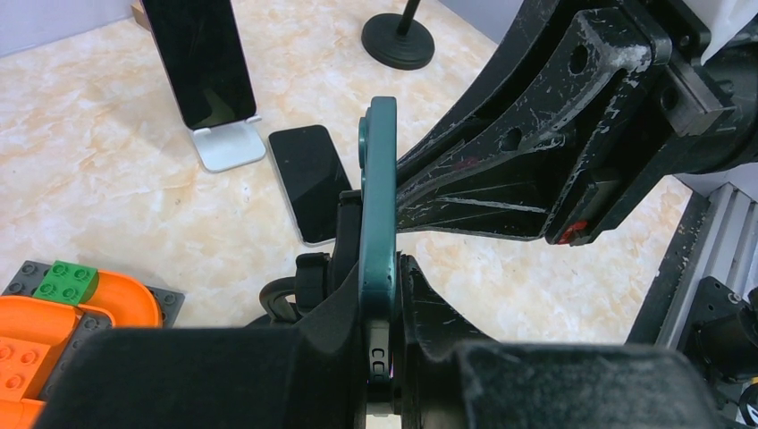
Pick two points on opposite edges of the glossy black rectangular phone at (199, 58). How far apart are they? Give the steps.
Real size ≈ 7.0 cm
Edges: (164, 67), (242, 48)
Size in the image = √((242 - 164)² + (67 - 48)²) = 80 px
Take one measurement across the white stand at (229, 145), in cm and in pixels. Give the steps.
Real size ≈ 6.7 cm
Edges: (197, 153), (260, 138)
Size in the image = √((260 - 197)² + (153 - 138)²) = 65 px
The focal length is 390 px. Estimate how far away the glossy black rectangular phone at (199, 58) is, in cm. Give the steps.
Distance from the camera = focal length × real size / size in the image = 390 × 7.0 / 80 = 34.1 cm
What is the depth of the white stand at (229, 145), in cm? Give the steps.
Distance from the camera = focal length × real size / size in the image = 390 × 6.7 / 65 = 40.2 cm
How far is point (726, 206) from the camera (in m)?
0.582
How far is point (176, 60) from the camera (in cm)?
34.0
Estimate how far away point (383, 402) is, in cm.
11.0
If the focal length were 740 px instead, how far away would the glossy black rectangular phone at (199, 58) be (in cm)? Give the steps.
Distance from the camera = focal length × real size / size in the image = 740 × 7.0 / 80 = 64.8 cm
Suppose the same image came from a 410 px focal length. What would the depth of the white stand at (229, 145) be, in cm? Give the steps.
Distance from the camera = focal length × real size / size in the image = 410 × 6.7 / 65 = 42.3 cm
